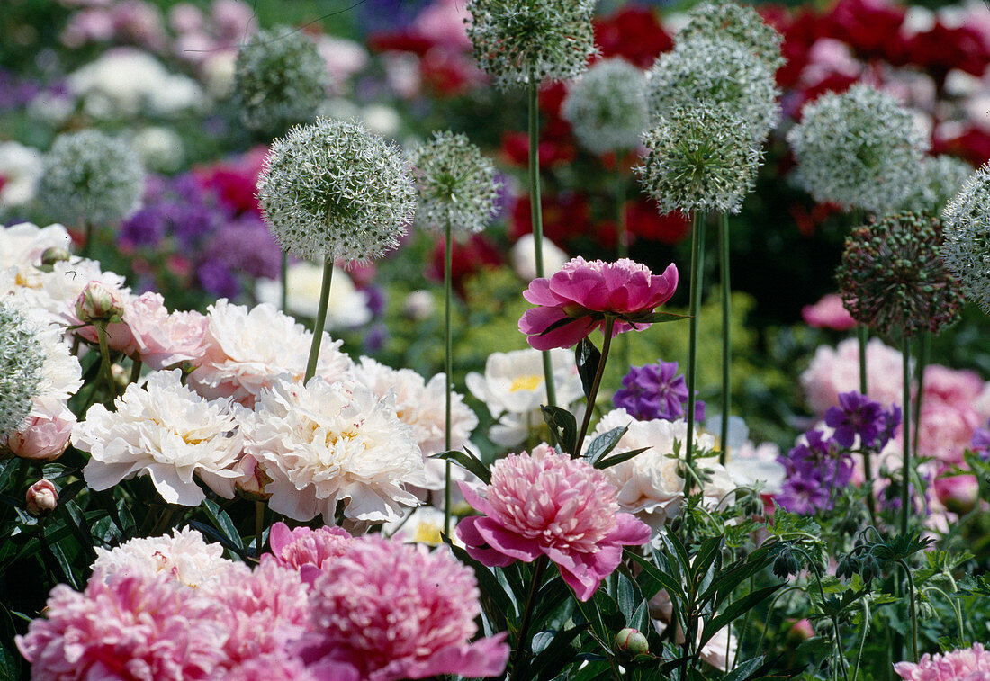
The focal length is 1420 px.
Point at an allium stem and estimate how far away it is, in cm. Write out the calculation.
Location: (538, 210)
Opposite edges: (530, 82), (551, 406)
Apparent size = √((551 − 530)² + (406 − 82)²) = 325 px
Physical size ≈ 26.0 cm
Distance = focal length × physical size / apparent size = 1420 × 26.0 / 325 = 113.6 cm
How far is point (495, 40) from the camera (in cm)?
111.2
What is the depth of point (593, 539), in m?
0.848
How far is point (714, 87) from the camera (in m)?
1.194
